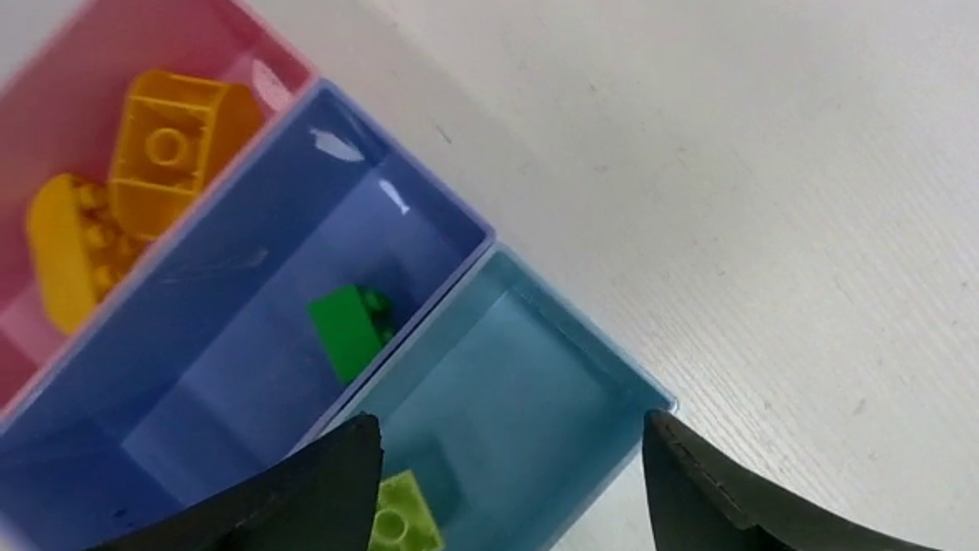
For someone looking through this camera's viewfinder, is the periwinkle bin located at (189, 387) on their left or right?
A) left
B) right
A) left

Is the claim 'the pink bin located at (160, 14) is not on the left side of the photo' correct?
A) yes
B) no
B) no

